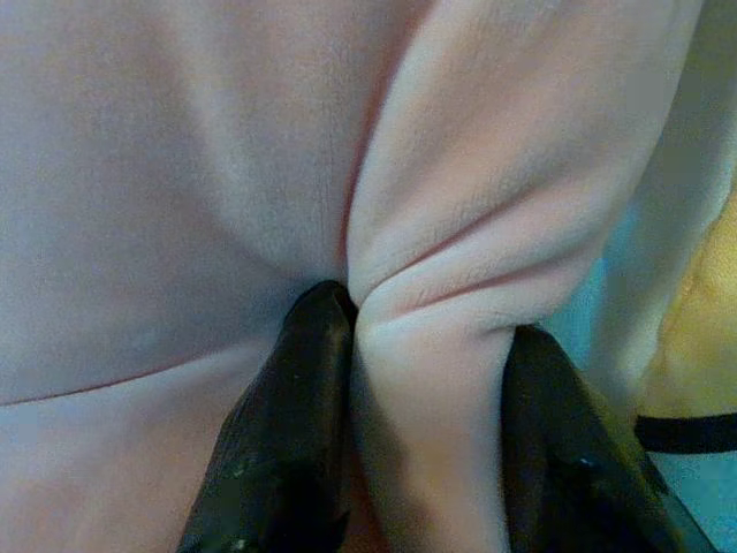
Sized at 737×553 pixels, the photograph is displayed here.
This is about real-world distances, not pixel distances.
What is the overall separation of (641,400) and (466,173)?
0.07 meters

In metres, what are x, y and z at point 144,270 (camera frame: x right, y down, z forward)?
(-0.036, -0.001, 0.076)

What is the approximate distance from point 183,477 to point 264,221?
1.86 inches

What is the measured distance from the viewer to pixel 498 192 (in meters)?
0.07

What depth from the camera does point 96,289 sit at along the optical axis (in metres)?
0.08

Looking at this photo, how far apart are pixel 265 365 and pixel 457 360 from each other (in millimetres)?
30

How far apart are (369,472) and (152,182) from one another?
0.06 m

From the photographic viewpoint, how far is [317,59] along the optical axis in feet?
0.20

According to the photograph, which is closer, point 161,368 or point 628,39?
point 628,39

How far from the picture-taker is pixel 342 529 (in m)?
0.06

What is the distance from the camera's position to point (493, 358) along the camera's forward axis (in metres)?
0.07

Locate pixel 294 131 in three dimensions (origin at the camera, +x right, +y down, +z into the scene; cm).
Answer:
(-1.0, -2.0, 6.7)

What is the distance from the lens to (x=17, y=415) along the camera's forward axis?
88mm

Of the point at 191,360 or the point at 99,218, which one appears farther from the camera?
the point at 191,360

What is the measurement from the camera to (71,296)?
0.08 metres

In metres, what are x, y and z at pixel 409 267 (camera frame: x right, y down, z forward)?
(0.007, -0.001, 0.076)

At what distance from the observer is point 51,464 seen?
8.7cm

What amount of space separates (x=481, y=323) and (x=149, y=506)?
64 mm

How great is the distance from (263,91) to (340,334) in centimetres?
4.0

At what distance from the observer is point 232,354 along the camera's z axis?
0.298 feet
